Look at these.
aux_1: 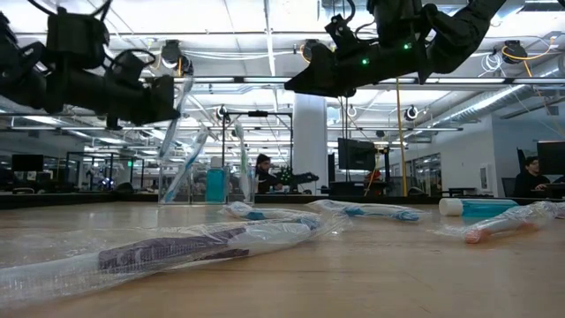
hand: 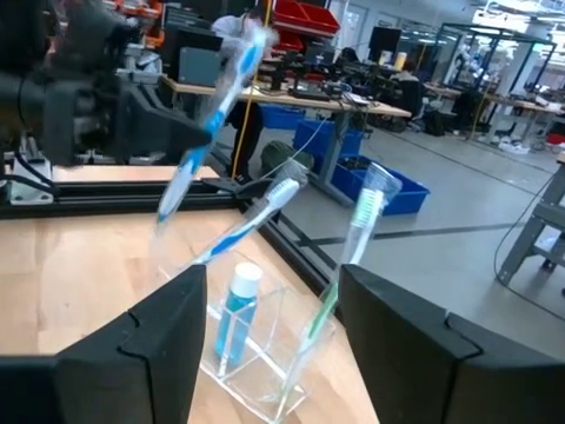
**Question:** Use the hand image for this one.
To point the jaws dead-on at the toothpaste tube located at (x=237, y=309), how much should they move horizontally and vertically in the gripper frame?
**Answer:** left: 0.4 in, down: 5.1 in

